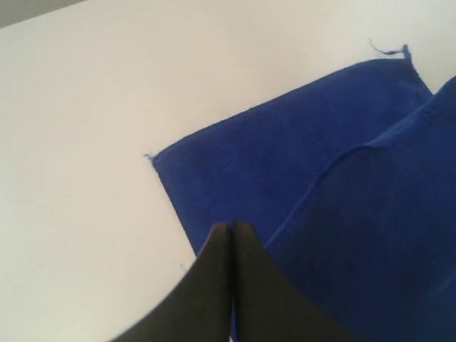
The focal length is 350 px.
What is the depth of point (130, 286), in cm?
30.2
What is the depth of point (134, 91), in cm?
38.8
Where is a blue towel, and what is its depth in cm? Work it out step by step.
Pixel: (246, 169)
Edges: (176, 212), (430, 94)
Apparent size = sqrt((430 - 176)^2 + (212 - 94)^2) = 280 px
Real size ≈ 28.4 cm
Depth = focal length * real size / apparent size = 350 * 28.4 / 280 = 35.5 cm
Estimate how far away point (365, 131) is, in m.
0.345
